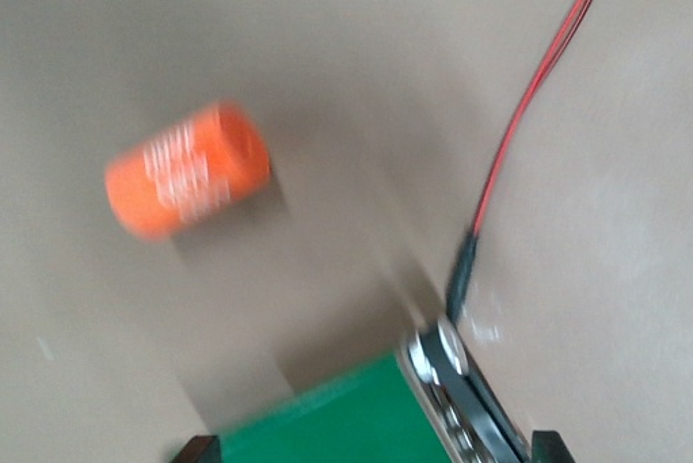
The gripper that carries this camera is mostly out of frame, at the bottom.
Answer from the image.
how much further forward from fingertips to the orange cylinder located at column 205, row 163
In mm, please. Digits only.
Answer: 127
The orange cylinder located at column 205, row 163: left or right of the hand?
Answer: left
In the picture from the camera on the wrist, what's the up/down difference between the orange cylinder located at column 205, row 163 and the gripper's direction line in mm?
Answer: 95 up
